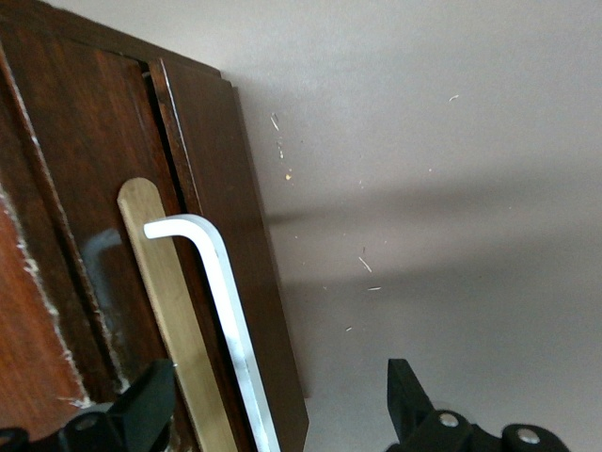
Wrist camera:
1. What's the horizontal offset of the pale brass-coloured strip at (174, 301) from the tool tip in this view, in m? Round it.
Left by 0.05 m
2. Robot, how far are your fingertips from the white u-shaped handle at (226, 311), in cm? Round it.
4 cm
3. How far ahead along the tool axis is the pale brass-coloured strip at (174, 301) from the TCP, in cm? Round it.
2 cm
